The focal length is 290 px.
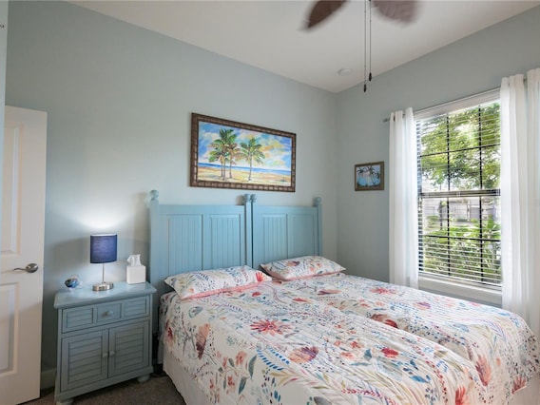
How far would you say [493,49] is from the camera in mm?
2589

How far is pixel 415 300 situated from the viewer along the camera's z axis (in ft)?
7.41

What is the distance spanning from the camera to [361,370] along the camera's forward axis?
127cm

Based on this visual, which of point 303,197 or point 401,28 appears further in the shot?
point 303,197

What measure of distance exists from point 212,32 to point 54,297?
8.54 feet

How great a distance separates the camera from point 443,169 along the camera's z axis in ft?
9.70

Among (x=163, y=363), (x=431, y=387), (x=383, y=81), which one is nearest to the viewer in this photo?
(x=431, y=387)

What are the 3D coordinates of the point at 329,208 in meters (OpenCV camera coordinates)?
(0.80, 0.08, 3.94)

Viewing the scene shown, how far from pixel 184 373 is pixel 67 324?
2.79 ft

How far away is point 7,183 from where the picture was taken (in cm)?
199

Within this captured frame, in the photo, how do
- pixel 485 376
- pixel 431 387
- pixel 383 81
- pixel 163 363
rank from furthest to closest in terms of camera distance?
1. pixel 383 81
2. pixel 163 363
3. pixel 485 376
4. pixel 431 387

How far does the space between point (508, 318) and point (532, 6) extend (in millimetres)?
2423

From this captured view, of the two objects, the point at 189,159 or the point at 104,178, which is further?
the point at 189,159

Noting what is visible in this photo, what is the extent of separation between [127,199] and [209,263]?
3.18ft

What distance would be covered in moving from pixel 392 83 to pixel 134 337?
3.61 m

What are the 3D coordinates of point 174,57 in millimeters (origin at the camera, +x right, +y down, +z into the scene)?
(-927, -1407, 2799)

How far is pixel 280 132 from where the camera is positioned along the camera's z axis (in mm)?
3471

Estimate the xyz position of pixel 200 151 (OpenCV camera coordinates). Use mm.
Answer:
(-702, -512, 2905)

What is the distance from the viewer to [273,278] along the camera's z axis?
306 centimetres

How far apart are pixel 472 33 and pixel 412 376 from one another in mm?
3016

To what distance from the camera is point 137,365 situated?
2.17 meters

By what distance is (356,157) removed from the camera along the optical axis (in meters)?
3.78

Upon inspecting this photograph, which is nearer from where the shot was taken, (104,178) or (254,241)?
(104,178)
